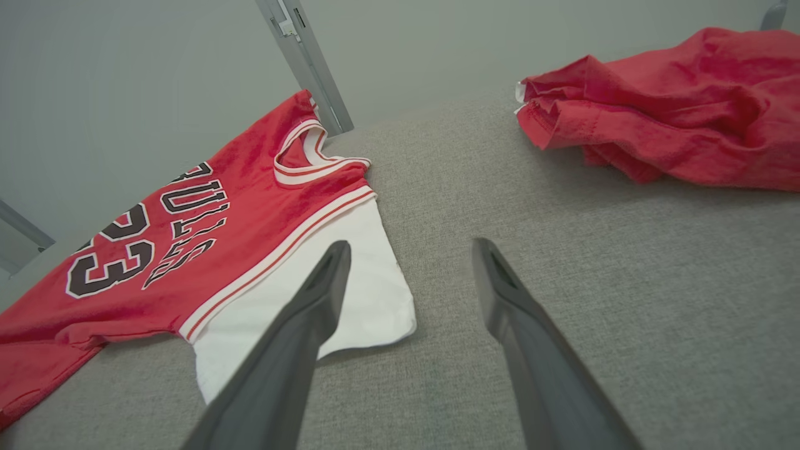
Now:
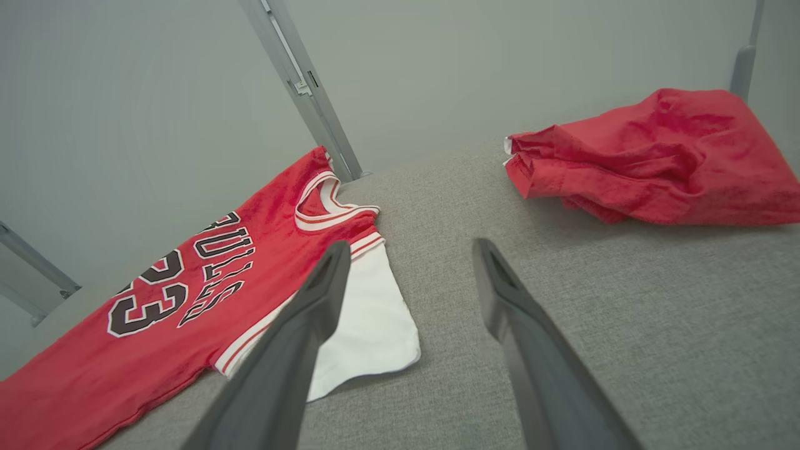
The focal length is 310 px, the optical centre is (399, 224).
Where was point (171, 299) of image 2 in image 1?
[136, 257]
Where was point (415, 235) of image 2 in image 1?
[410, 192]
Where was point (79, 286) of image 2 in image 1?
[53, 242]
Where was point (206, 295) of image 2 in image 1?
[174, 254]
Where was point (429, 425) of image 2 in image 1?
[418, 412]
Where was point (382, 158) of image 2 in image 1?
[375, 112]
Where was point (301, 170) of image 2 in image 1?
[282, 117]
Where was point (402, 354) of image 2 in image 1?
[394, 325]
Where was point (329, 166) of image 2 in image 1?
[314, 114]
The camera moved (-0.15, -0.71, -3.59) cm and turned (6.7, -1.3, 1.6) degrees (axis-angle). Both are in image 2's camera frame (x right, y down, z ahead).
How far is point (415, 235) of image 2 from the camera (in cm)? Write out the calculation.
Same point in image 1: (410, 192)
Lens distortion: small
Corrected for the turn = (410, 192) rotated by (-6.7, 1.3, -1.6) degrees = (417, 228)
Shift in y = 228 − 235 = -7 px, too small to triangulate
Depth by eye ≈ 28.5 cm
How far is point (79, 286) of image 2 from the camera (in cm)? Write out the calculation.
Same point in image 1: (53, 242)
Lens distortion: too large to triangulate
Depth by eye ≈ 98.2 cm
